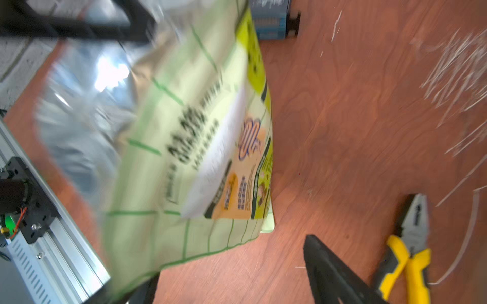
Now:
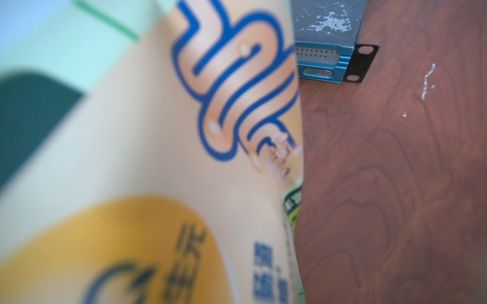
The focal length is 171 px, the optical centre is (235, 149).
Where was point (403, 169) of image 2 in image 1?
[319, 87]
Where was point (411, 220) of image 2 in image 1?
[321, 112]
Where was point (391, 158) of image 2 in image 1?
[313, 82]
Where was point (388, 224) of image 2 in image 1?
[310, 117]
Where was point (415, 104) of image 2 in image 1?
[327, 45]
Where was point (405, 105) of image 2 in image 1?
[322, 47]
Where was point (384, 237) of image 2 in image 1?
[309, 124]
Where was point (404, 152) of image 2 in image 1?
[320, 77]
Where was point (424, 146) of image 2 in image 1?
[330, 71]
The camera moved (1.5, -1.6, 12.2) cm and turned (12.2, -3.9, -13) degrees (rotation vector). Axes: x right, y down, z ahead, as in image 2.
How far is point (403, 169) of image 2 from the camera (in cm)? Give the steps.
In image 1: (319, 87)
Lens distortion: small
Corrected for the turn = (319, 87) rotated by (-12.2, 3.9, 13) degrees = (338, 145)
Parallax in x = 338 - 403 = -65 px
Pixels from centre = 338 - 235 = 103 px
Depth = (focal length × move right - pixels from centre × move ahead) / parallax = (171 × 1.5 - 103 × 12.2) / (-65) = (256.5 - 1256.6) / (-65) = -1000.1 / (-65) = 15.4 cm
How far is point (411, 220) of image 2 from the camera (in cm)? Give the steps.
In image 1: (321, 112)
Lens distortion: small
Corrected for the turn = (321, 112) rotated by (-12.2, 3.9, 13) degrees = (337, 170)
Parallax in x = 337 - 411 = -74 px
Pixels from centre = 337 - 235 = 102 px
Depth = (focal length × move right - pixels from centre × move ahead) / parallax = (171 × 1.5 - 102 × 12.2) / (-74) = (256.5 - 1244.4) / (-74) = -987.9 / (-74) = 13.3 cm
